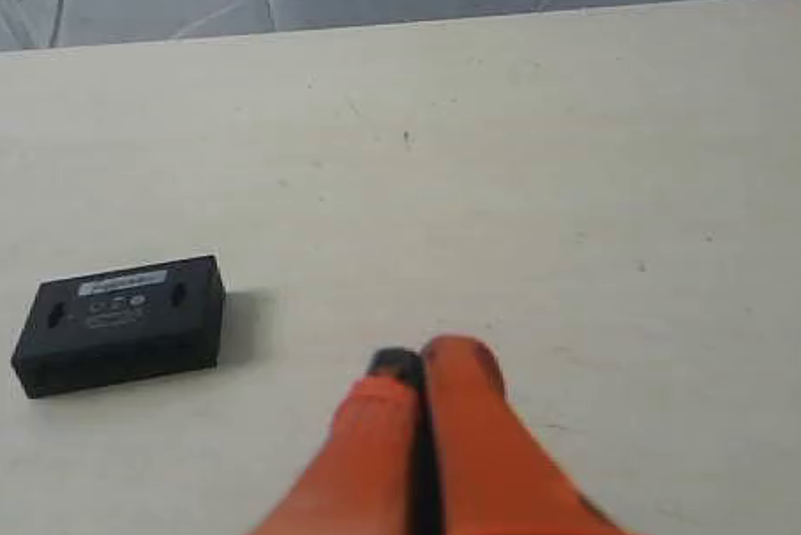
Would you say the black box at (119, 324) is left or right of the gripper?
Left.
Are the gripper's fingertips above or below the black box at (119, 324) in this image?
Below.
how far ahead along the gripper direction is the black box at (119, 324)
About 24.0 centimetres.
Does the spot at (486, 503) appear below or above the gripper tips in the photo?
Below.
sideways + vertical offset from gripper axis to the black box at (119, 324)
13.0 centimetres to the left / 12.0 centimetres down.
